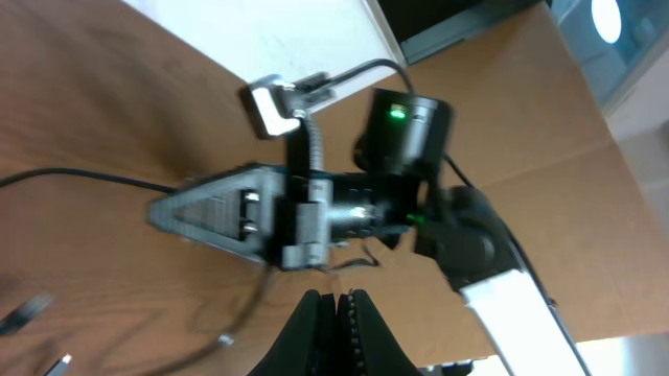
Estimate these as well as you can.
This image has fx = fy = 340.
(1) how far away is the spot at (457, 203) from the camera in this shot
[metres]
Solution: 0.280 metres
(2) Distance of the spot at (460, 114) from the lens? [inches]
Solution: 36.8 inches
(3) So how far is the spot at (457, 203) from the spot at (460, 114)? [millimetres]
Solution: 731 millimetres
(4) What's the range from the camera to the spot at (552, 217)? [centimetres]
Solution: 82.1 centimetres
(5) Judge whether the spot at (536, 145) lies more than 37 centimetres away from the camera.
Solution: Yes
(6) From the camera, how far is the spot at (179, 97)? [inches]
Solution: 25.4 inches
